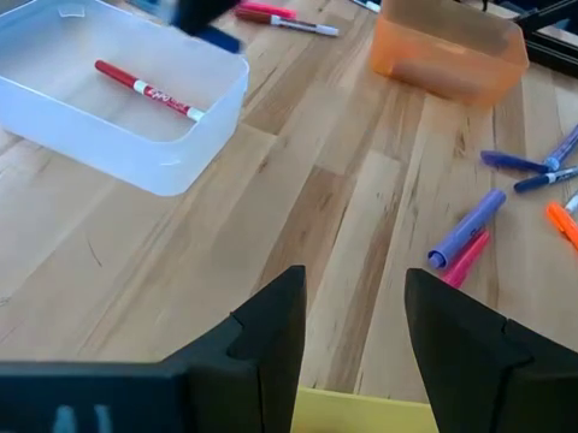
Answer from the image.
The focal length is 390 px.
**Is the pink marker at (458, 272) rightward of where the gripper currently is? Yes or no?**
Yes

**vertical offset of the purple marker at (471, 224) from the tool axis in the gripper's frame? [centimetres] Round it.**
Move the gripper 7 cm down.

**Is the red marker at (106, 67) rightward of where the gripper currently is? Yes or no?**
No

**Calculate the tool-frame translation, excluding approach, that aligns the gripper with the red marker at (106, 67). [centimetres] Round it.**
The alignment correction needed for the red marker at (106, 67) in the tool frame is 22 cm left and 7 cm up.

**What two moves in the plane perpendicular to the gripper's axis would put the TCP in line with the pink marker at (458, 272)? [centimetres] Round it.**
The gripper should go 10 cm right and 9 cm down.

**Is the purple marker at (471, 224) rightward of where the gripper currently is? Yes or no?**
Yes

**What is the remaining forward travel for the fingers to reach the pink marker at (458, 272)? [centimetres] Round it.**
I'd say 19 cm.

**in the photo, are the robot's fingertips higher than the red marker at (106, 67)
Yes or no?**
No.

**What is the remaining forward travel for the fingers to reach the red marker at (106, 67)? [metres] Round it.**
0.30 m more.

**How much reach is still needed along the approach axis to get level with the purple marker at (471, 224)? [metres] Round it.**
Roughly 0.23 m ahead of the tips.

